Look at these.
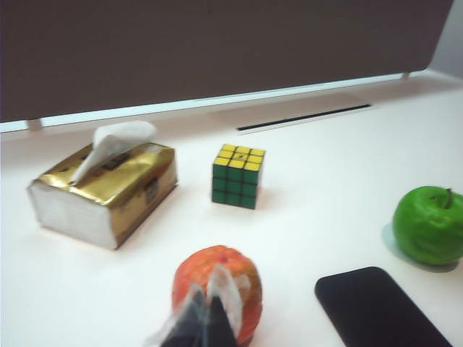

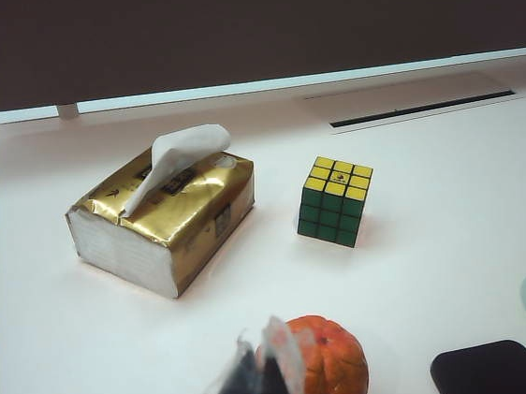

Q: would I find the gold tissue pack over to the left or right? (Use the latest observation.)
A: left
